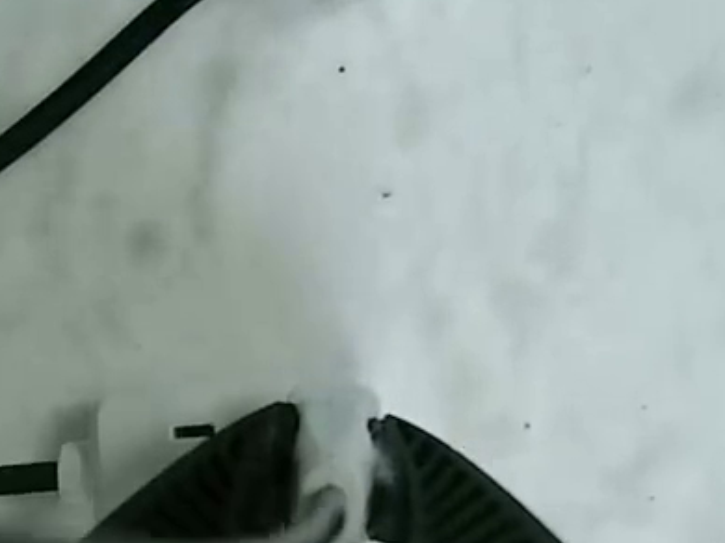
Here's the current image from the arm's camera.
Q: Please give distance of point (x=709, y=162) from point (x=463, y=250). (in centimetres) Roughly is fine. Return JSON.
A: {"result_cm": 5}
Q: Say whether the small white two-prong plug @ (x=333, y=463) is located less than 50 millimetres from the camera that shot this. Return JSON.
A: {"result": false}
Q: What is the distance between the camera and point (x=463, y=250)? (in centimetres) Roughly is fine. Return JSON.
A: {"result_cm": 17}
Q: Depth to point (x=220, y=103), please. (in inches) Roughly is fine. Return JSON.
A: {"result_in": 7}
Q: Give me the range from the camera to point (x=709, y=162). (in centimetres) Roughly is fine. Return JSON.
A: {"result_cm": 17}
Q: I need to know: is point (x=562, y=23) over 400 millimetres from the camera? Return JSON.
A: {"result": false}
